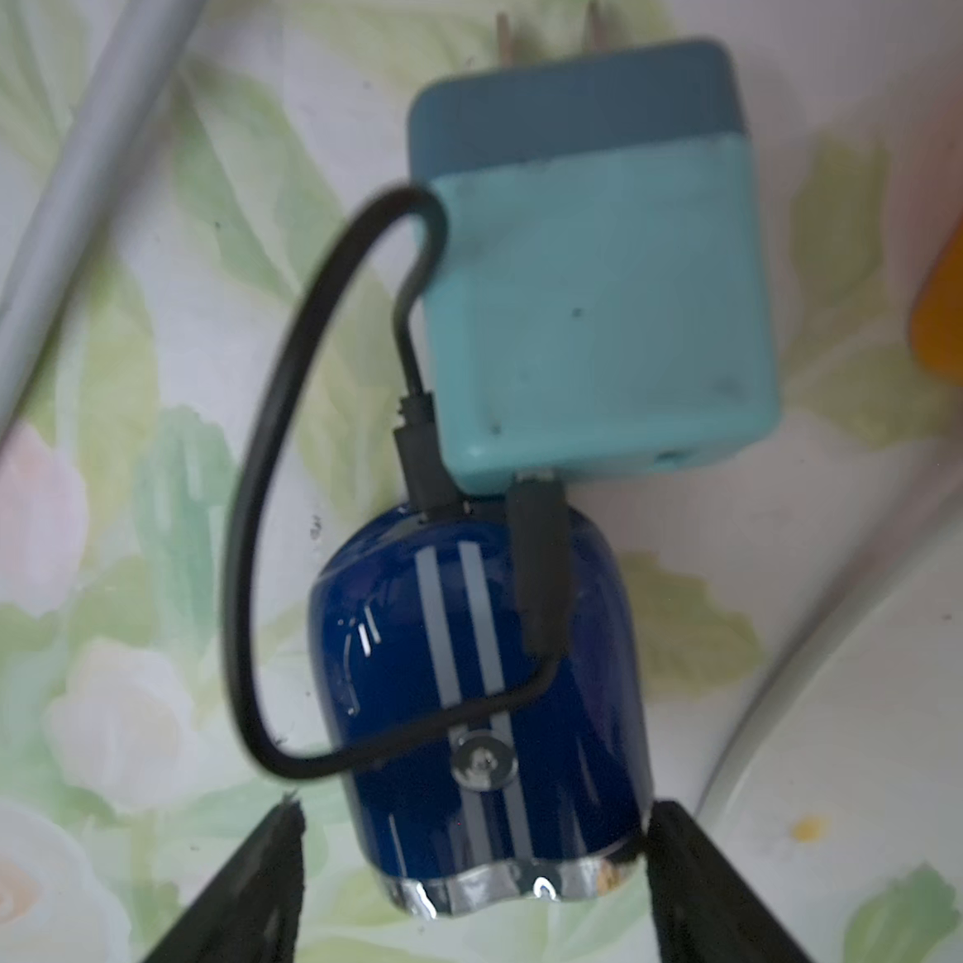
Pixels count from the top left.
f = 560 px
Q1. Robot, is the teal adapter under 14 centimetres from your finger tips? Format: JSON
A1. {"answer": true}

